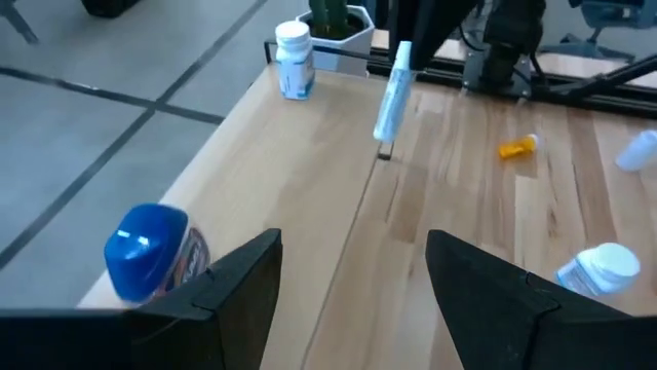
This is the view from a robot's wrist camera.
**Question:** Work out how much the end effector should move sideways and vertically to point at the blue label at (295, 60).
**Answer:** It needs 53mm left and 63mm up.

**Question:** How much more must the gripper move forward for its fingers to be level with the blue label at (295, 60)?
**Answer:** Roughly 321mm.

